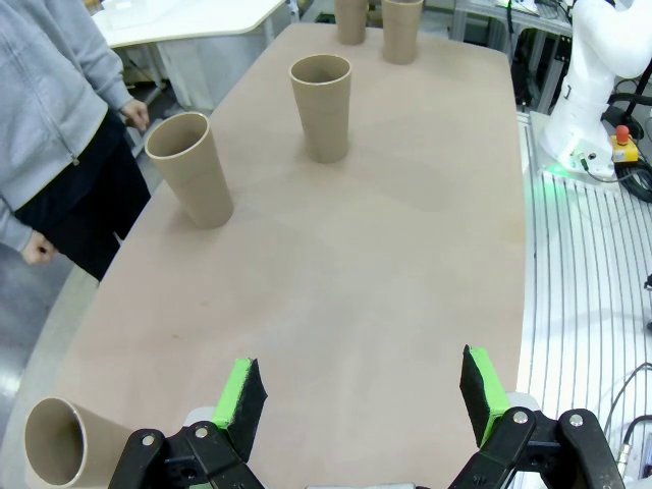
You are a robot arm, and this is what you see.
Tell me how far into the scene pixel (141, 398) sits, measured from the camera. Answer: I'd say 40.2 centimeters.
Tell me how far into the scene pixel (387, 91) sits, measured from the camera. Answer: I'd say 70.1 centimeters.
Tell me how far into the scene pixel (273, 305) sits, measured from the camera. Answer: I'd say 46.6 centimeters.
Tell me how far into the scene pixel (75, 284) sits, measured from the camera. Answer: I'd say 155.3 centimeters.
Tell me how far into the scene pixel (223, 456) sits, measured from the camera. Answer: I'd say 8.1 centimeters.
